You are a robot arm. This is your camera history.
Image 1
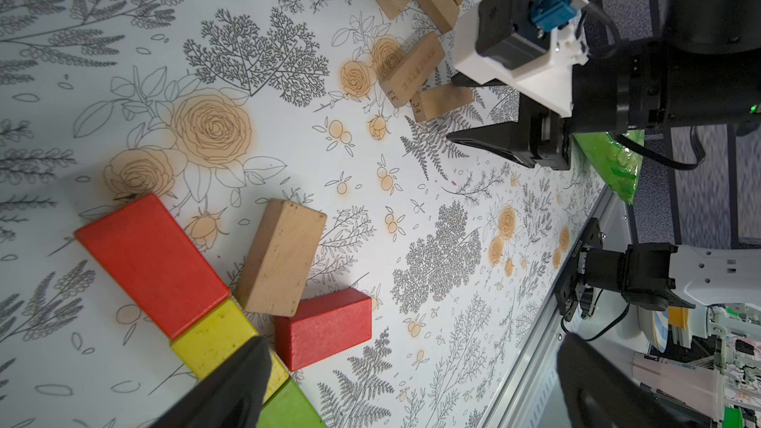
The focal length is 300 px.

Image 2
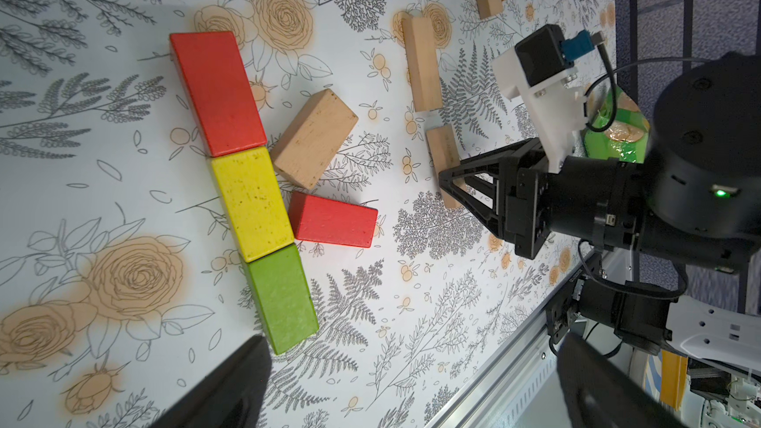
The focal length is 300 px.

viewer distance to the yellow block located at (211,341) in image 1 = 15 cm
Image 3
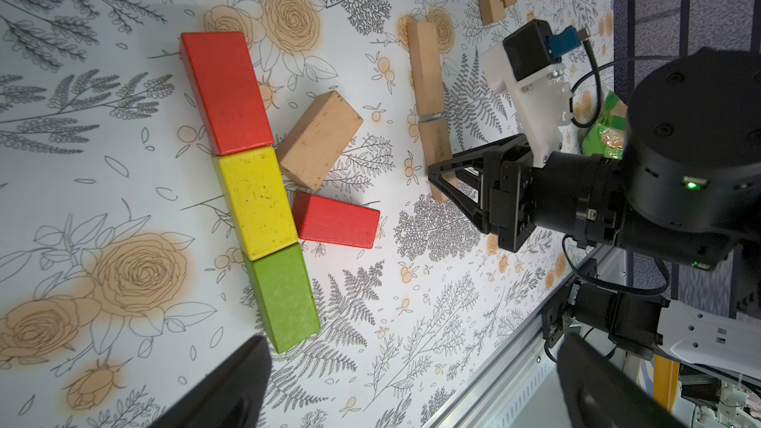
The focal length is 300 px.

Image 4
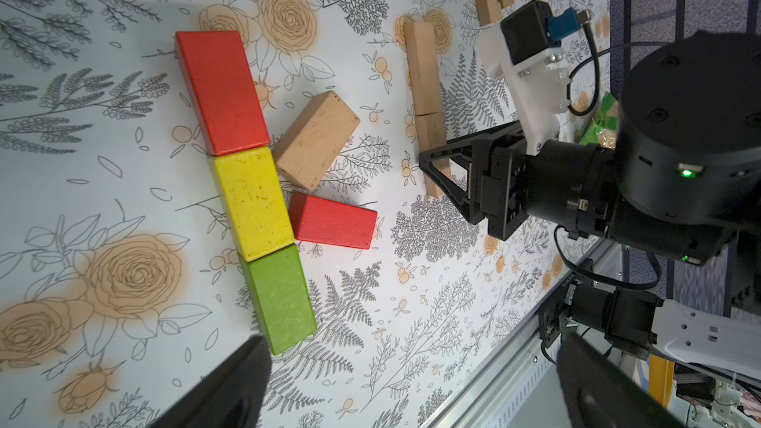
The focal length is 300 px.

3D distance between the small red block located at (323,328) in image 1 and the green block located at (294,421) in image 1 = 5 cm
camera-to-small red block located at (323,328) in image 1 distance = 19 cm
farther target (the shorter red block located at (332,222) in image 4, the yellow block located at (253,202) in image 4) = the shorter red block
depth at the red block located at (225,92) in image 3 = 16 cm
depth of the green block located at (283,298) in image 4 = 19 cm
